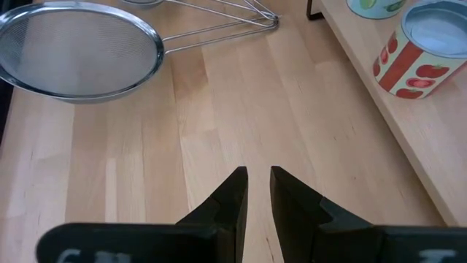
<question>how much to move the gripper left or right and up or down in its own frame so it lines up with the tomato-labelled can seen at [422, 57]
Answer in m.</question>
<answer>The sideways and vertical offset from the gripper's axis to the tomato-labelled can seen at [422, 57] is 0.137 meters to the right and 0.049 meters up.</answer>
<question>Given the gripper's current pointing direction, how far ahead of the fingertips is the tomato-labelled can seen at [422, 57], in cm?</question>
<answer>Measured along the approach axis, the fingertips are short of the tomato-labelled can seen at [422, 57] by 9.8 centimeters.</answer>
